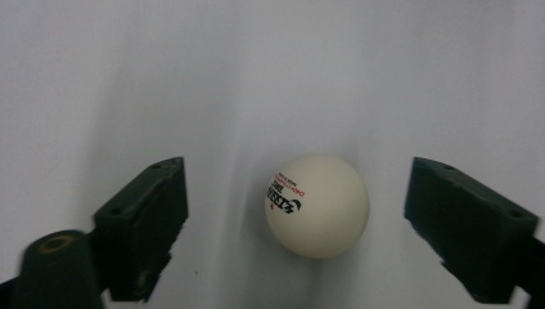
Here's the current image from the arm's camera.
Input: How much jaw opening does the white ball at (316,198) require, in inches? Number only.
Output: 1.5
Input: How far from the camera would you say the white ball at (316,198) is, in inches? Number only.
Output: 3.7
